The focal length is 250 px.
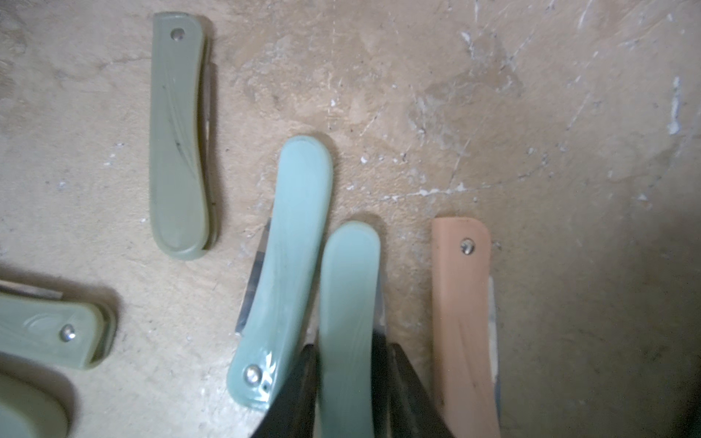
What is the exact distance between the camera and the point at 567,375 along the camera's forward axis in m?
0.098

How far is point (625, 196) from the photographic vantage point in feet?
0.346

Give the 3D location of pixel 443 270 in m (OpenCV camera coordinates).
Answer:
(0.035, 0.018, 0.094)

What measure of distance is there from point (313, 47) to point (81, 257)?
0.131m

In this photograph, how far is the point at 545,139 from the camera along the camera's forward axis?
0.109 metres

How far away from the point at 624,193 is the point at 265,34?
17.1 cm

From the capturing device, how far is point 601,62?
0.113 m

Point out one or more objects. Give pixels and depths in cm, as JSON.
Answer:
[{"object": "lone grey-green knife", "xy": [178, 143], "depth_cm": 9.9}, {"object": "clamped light blue knife", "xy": [348, 289], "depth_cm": 9.2}, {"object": "lone pink knife", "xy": [463, 323], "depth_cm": 9.3}]

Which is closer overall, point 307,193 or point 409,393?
point 409,393

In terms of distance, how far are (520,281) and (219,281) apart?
123 millimetres

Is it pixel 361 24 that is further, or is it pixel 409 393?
pixel 361 24

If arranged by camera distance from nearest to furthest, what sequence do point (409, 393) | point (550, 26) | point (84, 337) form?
point (409, 393) < point (84, 337) < point (550, 26)

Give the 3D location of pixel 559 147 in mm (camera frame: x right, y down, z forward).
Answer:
(91, -29, 108)

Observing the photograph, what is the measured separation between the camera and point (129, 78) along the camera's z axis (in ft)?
0.372

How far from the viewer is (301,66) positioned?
11.3 centimetres

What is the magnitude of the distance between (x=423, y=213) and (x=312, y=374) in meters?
0.070

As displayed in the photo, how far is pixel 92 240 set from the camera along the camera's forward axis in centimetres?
10.5

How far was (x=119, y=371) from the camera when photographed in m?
0.099
